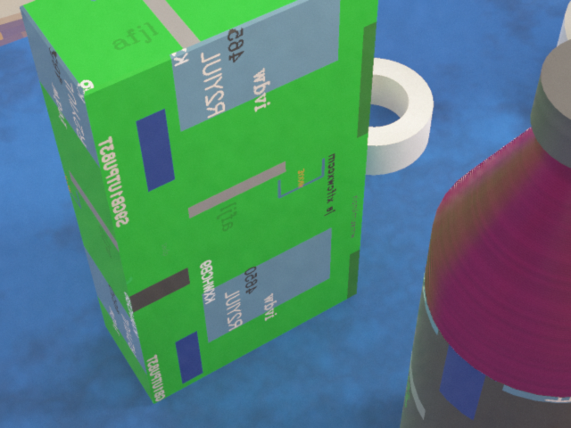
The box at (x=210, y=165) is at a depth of 12.2 inches.
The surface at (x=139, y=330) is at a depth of 13.8 inches.
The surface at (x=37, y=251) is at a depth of 17.1 inches.
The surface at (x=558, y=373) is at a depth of 10.0 inches.
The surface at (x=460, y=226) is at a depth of 10.2 inches.
